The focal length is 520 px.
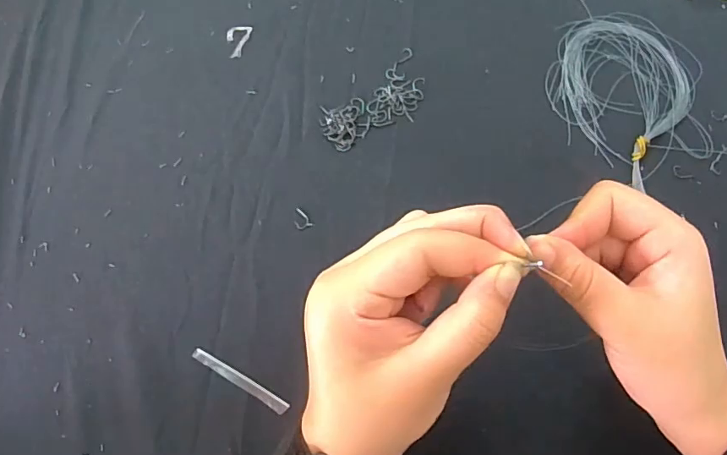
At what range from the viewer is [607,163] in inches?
13.38

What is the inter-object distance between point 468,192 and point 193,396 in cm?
22.8

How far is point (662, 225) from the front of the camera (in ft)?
0.662

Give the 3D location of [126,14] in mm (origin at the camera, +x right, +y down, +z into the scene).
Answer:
(-242, -226, 467)

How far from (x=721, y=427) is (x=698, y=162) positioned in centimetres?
22.2

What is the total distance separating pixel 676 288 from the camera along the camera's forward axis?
0.191m

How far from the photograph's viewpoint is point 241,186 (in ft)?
1.202

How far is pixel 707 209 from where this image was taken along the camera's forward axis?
0.316 meters

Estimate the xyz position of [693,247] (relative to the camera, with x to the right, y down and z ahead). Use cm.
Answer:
(14.6, 0.6, 19.5)

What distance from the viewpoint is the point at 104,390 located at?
1.045 feet

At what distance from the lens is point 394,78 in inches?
15.25

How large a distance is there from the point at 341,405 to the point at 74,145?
0.355m

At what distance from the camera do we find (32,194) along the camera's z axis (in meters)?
0.396

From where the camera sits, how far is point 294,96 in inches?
15.36

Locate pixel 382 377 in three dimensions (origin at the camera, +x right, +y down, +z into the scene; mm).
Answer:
(8, 58, 197)
